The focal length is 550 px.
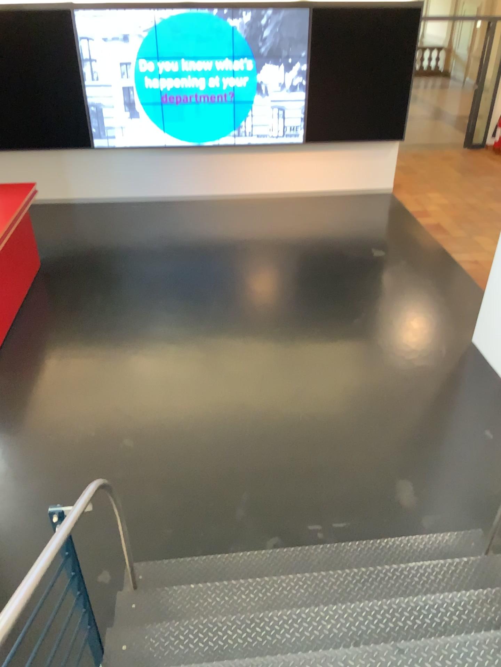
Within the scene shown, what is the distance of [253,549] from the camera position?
3.39 m

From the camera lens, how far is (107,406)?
4.62 m

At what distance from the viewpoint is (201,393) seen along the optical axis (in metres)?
4.79

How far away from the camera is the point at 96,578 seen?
3.20m

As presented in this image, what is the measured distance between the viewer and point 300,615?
266cm

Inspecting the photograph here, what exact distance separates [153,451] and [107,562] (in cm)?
100

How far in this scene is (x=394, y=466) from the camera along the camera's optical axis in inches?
161

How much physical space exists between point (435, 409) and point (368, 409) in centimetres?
56

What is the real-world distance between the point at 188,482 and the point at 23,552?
1.14 meters

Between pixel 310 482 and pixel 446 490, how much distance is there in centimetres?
94

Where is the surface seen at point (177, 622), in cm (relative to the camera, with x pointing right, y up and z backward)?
(-34, -141, -263)

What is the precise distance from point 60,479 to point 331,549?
1.94 m

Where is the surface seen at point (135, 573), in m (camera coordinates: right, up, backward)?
(-0.65, -1.41, -3.16)

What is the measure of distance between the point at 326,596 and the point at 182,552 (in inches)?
38.1

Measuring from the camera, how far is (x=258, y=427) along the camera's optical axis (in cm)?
445

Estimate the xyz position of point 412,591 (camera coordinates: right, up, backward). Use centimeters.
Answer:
(83, -135, -282)

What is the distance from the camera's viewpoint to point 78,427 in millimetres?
4391

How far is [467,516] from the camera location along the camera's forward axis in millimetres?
3600
